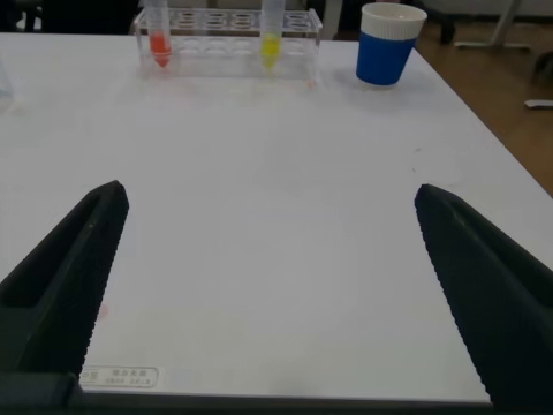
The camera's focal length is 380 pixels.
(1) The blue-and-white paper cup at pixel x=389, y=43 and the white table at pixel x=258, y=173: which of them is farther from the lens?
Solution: The blue-and-white paper cup.
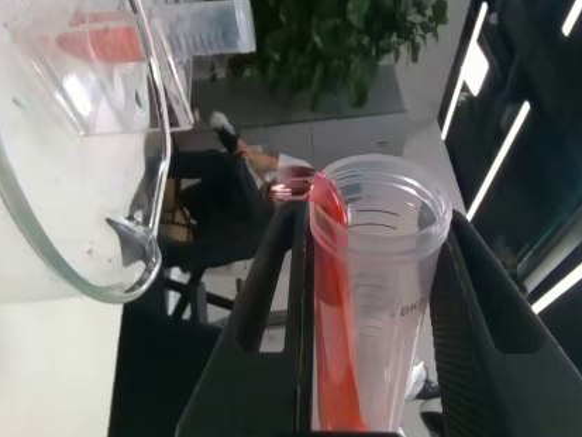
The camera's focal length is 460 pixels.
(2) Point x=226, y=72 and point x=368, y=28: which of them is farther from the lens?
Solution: Point x=226, y=72.
